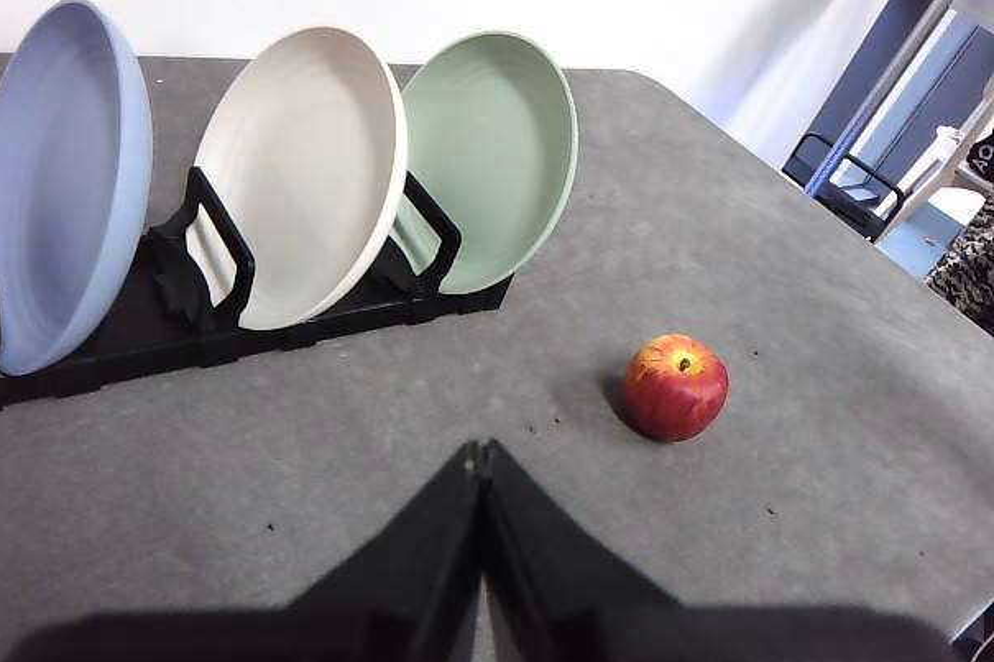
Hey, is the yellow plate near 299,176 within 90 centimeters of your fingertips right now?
yes
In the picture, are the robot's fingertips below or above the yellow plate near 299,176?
below
